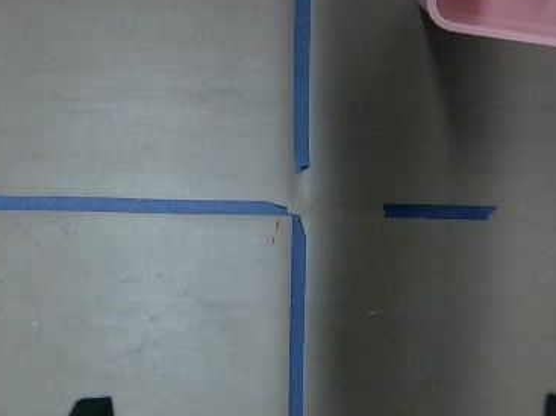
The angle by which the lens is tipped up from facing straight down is 17 deg.
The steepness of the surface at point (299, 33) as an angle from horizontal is 0 deg.
